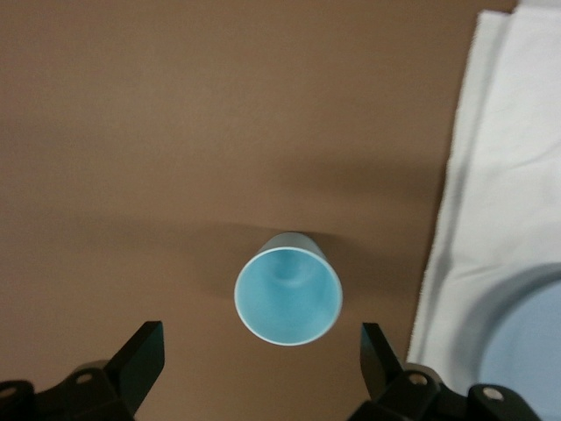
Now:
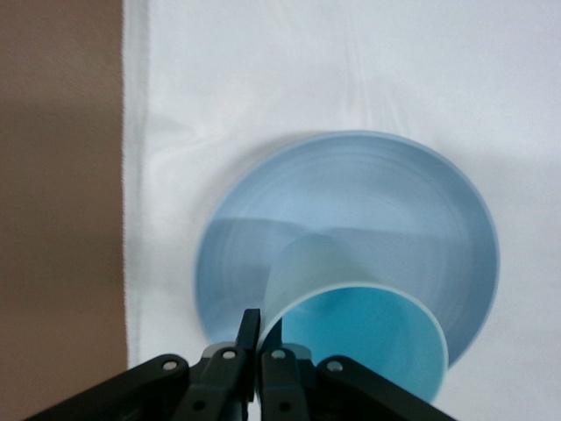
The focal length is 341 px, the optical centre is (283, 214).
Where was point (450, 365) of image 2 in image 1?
out of view
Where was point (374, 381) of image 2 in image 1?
on the gripper
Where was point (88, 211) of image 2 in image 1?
[391, 311]
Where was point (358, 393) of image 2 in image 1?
on the gripper
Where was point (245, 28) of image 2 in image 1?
[521, 198]
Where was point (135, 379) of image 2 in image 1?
on the gripper
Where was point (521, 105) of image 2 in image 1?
out of view
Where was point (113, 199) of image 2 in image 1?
[410, 303]
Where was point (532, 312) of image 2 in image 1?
out of view
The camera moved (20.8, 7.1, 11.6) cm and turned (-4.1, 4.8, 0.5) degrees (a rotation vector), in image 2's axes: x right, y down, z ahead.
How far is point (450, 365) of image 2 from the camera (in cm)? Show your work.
In image 1: out of view, so can't triangulate
Depth ≈ 24.1 cm
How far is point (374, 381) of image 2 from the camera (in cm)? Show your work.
In image 1: it moves with the camera, so can't triangulate
Depth ≈ 10.2 cm
